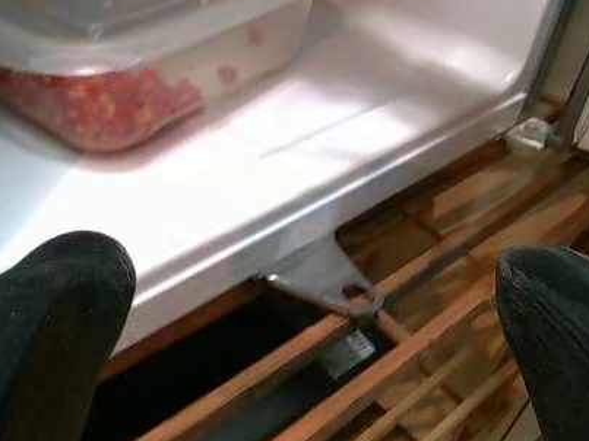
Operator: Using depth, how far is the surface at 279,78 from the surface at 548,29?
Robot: 0.155 m
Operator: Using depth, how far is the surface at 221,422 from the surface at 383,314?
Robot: 0.091 m
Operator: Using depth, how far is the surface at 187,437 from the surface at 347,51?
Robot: 0.252 m
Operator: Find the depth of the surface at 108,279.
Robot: 0.087 m
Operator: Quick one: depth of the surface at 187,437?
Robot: 0.213 m
